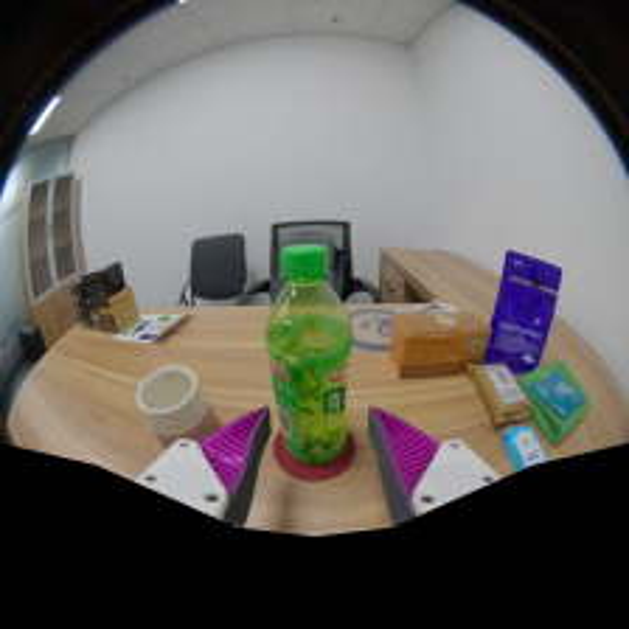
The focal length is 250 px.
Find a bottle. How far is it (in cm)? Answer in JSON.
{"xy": [310, 329], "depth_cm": 14.3}
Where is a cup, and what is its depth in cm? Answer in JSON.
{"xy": [172, 397], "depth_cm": 23.9}
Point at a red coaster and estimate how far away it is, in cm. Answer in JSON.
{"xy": [285, 459], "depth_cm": 21.9}
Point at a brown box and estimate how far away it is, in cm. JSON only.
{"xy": [422, 343], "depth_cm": 30.1}
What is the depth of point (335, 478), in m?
0.199
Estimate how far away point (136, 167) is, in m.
1.247
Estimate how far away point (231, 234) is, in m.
1.331
